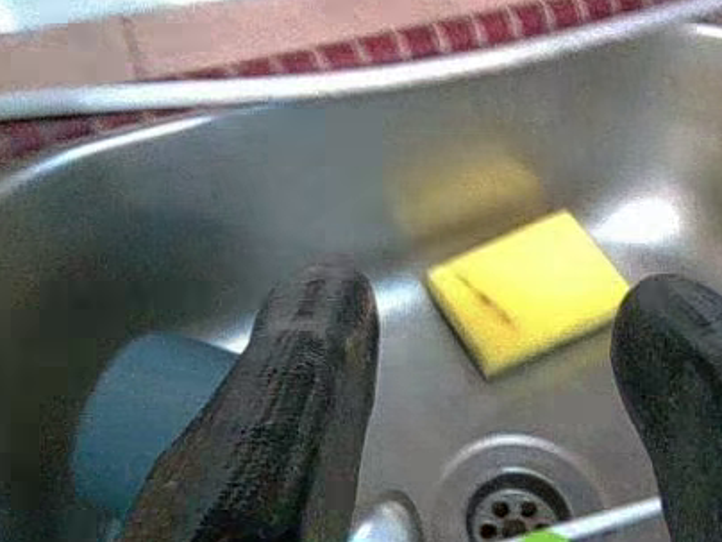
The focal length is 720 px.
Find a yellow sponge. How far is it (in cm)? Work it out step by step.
Pixel: (533, 288)
Edges: (453, 326), (604, 257)
Size in pixels = √((604 - 453)² + (326 - 257)²) = 166 px
Real size ≈ 9.7 cm
Distance = focal length × real size / size in pixels = 720 × 9.7 / 166 = 42.1 cm
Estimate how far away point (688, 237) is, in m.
0.433
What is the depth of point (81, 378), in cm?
30.3
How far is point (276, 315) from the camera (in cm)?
8.6
